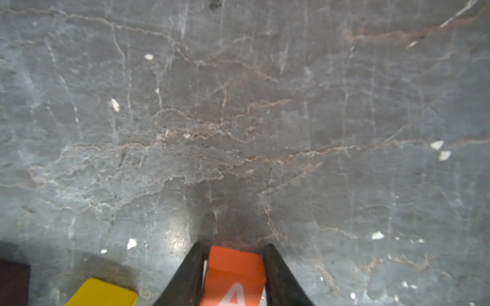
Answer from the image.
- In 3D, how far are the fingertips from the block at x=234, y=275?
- 15 millimetres
